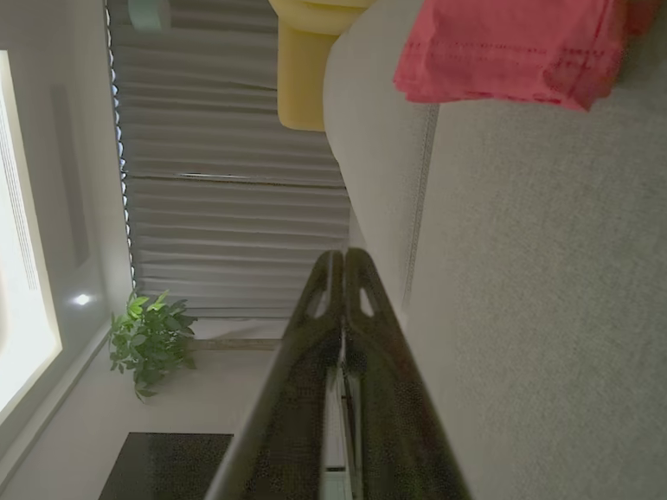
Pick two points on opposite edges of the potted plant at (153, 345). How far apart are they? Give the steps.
Actual span ≈ 73.3 cm
Endpoints: (153, 301), (153, 394)
Span in pixels = 394 - 301 = 93 px
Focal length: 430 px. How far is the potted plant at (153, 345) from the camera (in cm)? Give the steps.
Depth = focal length * actual span / span in pixels = 430 * 73.3 / 93 = 338.9 cm
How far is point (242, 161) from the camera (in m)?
3.768
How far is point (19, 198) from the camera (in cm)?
282.1
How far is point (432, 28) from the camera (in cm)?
18.2
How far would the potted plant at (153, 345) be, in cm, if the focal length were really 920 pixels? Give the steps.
Depth = focal length * actual span / span in pixels = 920 * 73.3 / 93 = 725.1 cm
